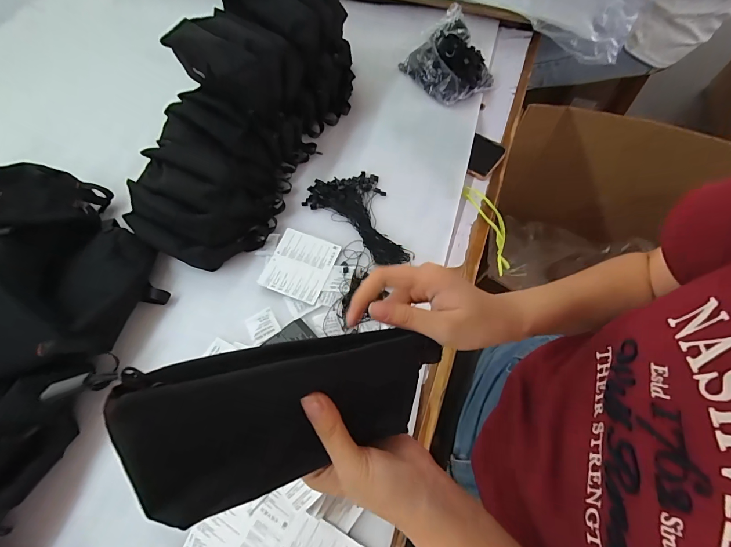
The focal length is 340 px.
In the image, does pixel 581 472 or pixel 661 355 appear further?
pixel 581 472

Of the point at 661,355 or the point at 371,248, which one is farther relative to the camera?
the point at 371,248

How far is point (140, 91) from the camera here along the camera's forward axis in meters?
0.966

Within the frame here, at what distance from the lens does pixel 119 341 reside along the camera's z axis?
1.492 feet

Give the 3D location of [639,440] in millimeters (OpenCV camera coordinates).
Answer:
(173, 105, 215)

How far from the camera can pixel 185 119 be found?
523 millimetres

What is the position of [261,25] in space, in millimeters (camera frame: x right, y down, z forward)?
(-157, -375, 513)

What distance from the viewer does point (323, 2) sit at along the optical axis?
1.715ft

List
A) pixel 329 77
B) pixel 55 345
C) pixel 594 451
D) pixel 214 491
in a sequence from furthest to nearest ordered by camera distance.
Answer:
pixel 329 77 > pixel 55 345 > pixel 594 451 > pixel 214 491

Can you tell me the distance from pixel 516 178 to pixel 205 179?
35.15 inches

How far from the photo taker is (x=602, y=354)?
11.31 inches

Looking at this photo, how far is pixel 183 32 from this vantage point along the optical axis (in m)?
0.468

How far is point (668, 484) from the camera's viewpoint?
192 millimetres

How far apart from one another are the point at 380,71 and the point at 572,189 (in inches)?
26.72

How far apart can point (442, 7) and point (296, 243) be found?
60.2cm

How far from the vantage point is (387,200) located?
0.539 meters

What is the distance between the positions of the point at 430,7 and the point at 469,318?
75.8 cm

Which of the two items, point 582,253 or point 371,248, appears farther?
point 582,253

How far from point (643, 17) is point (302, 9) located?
773 mm

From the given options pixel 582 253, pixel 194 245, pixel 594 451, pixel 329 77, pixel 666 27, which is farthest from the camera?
pixel 582 253

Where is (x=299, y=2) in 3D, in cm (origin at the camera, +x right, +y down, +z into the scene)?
(-9.9, -40.3, 50.4)

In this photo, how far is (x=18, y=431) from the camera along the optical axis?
0.344 m

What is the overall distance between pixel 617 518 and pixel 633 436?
52 mm
